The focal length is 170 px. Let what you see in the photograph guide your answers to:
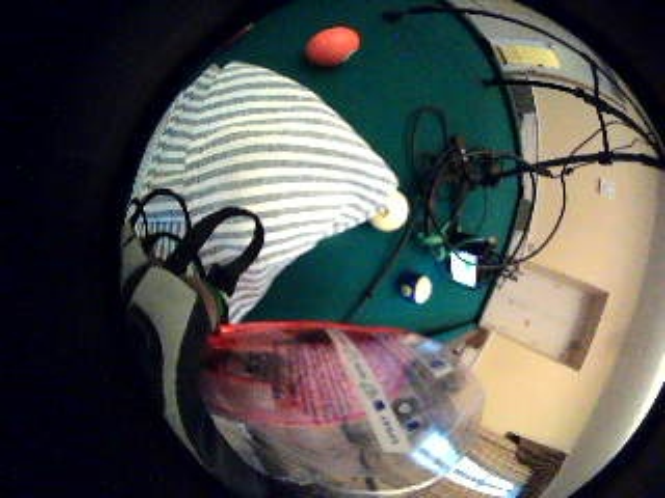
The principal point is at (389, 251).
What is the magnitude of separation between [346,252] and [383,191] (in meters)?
0.101

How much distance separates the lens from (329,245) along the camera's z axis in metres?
0.203

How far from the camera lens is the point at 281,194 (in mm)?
109

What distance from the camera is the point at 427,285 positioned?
28.7cm

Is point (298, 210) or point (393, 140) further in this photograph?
point (393, 140)

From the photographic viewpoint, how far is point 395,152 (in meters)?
0.228

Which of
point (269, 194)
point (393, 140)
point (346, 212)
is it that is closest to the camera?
point (269, 194)

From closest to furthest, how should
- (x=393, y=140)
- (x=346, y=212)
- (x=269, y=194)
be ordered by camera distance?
(x=269, y=194), (x=346, y=212), (x=393, y=140)

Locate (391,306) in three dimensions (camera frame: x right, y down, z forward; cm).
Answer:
(0.3, 10.5, 31.5)

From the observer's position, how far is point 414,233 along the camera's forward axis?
0.977ft

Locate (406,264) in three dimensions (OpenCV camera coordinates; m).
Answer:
(0.029, 0.024, 0.305)

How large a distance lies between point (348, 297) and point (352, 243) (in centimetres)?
8.3

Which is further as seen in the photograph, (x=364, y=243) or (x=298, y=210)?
(x=364, y=243)

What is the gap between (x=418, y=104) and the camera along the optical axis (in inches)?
8.76

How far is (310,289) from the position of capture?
201 millimetres

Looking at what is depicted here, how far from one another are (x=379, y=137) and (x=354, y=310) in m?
0.262

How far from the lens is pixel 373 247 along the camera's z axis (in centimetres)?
24.9

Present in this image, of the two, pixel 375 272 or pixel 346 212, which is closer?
pixel 346 212

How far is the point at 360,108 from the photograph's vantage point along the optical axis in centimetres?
17.1

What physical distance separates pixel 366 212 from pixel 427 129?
0.714ft

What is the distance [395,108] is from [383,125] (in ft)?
0.142

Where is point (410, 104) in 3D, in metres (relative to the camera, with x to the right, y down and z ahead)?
(0.034, -0.245, 0.213)

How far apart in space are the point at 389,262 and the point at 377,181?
0.485 ft
